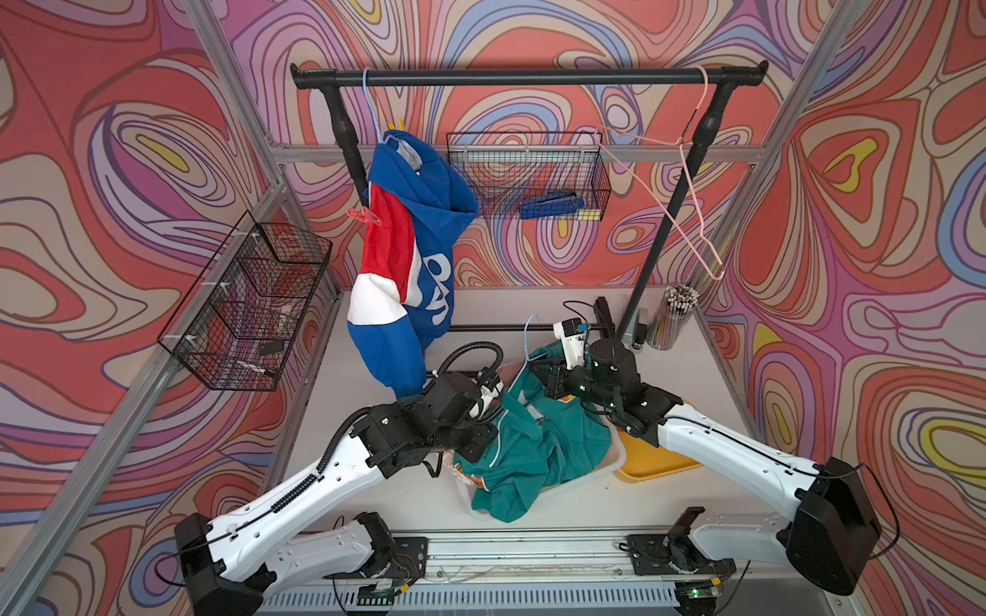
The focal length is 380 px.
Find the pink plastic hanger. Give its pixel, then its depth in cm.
(655, 161), 96.7 cm
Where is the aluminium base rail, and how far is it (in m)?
(429, 574), 0.743 m
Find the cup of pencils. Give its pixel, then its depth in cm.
(680, 301), 94.5 cm
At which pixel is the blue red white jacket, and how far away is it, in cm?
(395, 309), 57.4 cm
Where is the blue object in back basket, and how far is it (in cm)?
(572, 203), 88.1 cm
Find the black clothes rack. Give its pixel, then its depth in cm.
(334, 81), 52.4 cm
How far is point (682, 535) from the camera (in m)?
0.652
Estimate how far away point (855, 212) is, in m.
0.699
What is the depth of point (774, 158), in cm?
90.4
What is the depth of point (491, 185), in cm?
105.9
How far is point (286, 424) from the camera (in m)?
0.985
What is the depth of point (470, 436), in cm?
61.7
